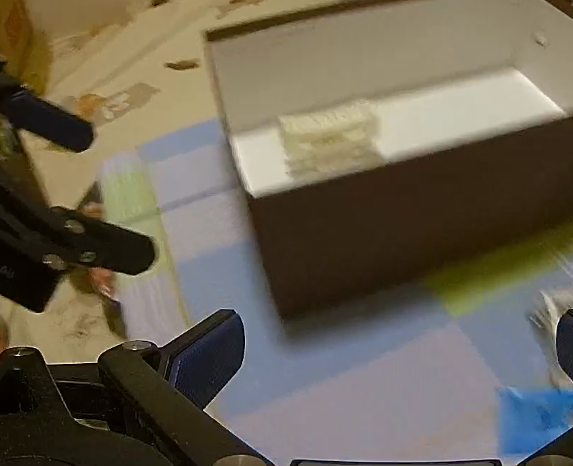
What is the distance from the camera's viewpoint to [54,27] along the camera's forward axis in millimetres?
1647

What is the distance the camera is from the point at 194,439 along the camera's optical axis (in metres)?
0.069

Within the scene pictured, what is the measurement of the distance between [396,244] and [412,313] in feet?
0.173

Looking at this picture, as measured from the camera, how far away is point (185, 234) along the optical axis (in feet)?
1.509

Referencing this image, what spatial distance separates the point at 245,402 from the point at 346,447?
7.3 cm

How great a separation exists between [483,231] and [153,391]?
0.337 meters

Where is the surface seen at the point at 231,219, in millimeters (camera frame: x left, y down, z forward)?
(48, -12, 466)

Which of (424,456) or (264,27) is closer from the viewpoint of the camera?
(424,456)

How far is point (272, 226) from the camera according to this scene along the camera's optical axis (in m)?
0.317

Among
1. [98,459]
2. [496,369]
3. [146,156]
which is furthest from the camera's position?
[146,156]

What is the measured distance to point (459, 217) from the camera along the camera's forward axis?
0.354 metres

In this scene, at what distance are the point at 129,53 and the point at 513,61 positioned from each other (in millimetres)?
1193

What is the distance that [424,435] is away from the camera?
0.304m

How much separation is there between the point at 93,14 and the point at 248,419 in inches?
67.53

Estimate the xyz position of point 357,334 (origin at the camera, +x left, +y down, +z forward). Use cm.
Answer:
(-4.8, 7.1, 36.5)

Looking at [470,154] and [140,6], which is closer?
[470,154]

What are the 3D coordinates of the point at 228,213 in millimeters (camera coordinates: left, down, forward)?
(51, -17, 470)

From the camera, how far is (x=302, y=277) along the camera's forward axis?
357 mm

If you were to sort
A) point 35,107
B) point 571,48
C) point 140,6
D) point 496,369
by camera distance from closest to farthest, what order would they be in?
point 35,107, point 496,369, point 571,48, point 140,6

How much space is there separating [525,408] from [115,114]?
3.760ft

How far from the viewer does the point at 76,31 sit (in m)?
1.683

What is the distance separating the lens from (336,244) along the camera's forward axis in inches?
13.46

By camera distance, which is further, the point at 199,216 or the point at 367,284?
the point at 199,216
